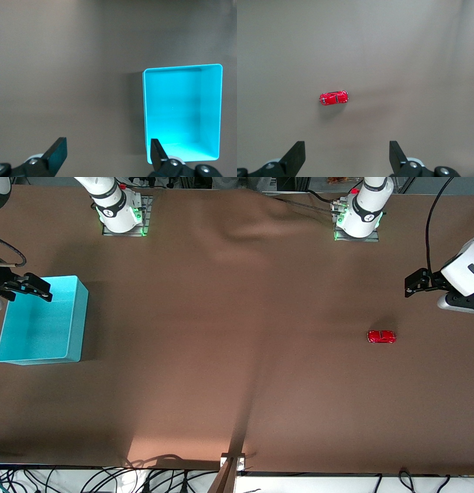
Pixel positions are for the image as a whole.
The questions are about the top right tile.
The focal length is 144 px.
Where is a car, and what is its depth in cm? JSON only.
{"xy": [334, 98], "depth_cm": 48.9}
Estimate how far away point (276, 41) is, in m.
0.515
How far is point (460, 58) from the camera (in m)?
0.524
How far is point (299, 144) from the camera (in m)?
0.140
